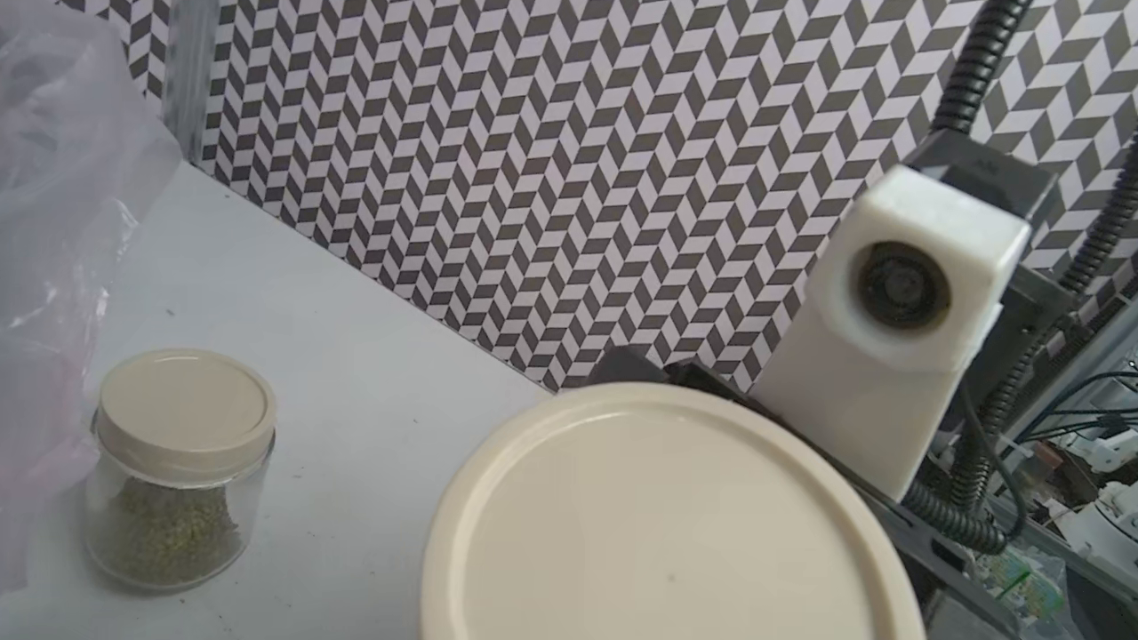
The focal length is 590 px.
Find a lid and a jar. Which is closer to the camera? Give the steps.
Lid: at (672, 629), depth ~ 8.2 cm
Jar: at (186, 418), depth ~ 30.1 cm
Compare the depths: 8.2 < 30.1
Closer to the camera: lid
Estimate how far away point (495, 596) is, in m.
0.081
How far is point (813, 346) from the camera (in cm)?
15.0
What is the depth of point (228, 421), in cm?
31.1
